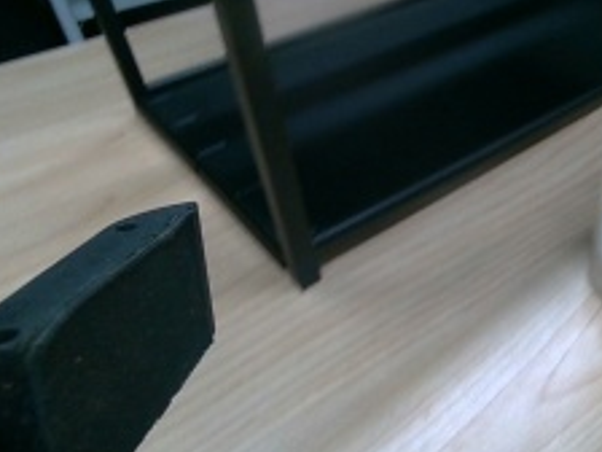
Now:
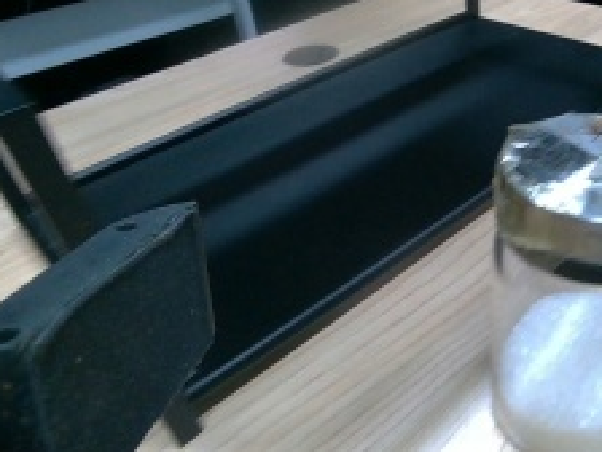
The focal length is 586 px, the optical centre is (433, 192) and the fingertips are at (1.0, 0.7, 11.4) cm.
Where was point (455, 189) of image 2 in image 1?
[547, 98]
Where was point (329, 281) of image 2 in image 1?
[428, 167]
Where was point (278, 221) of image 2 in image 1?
[372, 119]
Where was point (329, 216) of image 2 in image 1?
[422, 117]
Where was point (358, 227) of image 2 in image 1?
[452, 126]
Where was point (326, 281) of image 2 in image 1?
[425, 167]
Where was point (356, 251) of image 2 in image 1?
[451, 145]
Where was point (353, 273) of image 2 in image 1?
[451, 162]
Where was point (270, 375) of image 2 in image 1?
[379, 240]
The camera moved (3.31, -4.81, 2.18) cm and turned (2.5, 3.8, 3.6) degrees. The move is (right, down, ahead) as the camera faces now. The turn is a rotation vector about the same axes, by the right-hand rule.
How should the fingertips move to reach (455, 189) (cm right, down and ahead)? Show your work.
Same point in image 1: (547, 98)
Lens distortion: small
Corrected for the turn = (547, 98) rotated by (-2.5, -3.8, -3.6) degrees = (501, 119)
Shift in y = 119 - 189 = -70 px
Pixels from centre = 119 - 192 = -73 px
Depth = (focal length × move down - pixels from centre × move ahead) / shift = (586 × (-4.81) - (-73) × 2.18) / (-70) = (-2818.66 - (-159.14)) / (-70) = -2659.52 / (-70) = 38.0 cm
Right of the camera = (x - centre x) × depth / focal length = (455 - 433) × 38.0 / 586 = 1.4 cm
Down from the camera = (y - centre y) × depth / focal length = (189 - 192) × 38.0 / 586 = -0.2 cm
From the fingertips = (right, down, depth) - fingertips = (1.4, -0.2, 38.0) - (1.0, 0.7, 11.4) = (0.4, -0.9, 26.6) cm
Is that point where the fingertips would close? no
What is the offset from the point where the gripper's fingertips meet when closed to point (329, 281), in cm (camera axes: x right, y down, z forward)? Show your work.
Same point in image 1: (428, 167)
Lens distortion: small
Corrected for the turn = (428, 167) rotated by (-2.5, -3.8, -3.6) degrees = (388, 194)
Shift in y = 194 - 281 = -87 px
Pixels from centre = 194 - 192 = 2 px
Depth = (focal length × move down - pixels from centre × move ahead) / shift = (586 × (-4.81) - 2 × 2.18) / (-87) = (-2818.66 - 4.36) / (-87) = -2823.02 / (-87) = 32.4 cm
Right of the camera = (x - centre x) × depth / focal length = (329 - 433) × 32.4 / 586 = -5.8 cm
Down from the camera = (y - centre y) × depth / focal length = (281 - 192) × 32.4 / 586 = 4.9 cm
From the fingertips = (right, down, depth) - fingertips = (-5.8, 4.9, 32.4) - (1.0, 0.7, 11.4) = (-6.8, 4.2, 21.0) cm
Is that point where the fingertips would close? no
